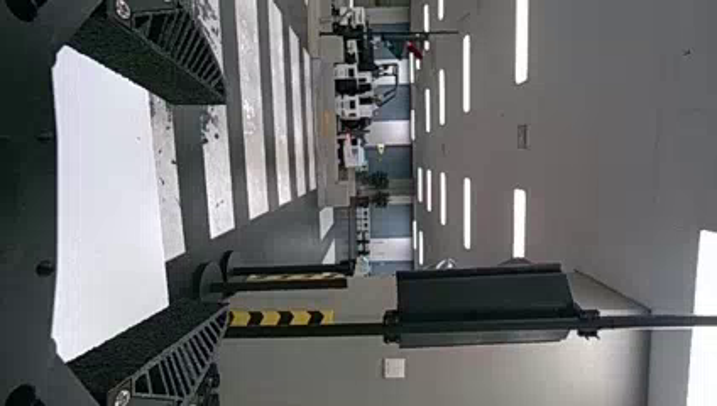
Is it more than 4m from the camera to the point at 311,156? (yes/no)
yes

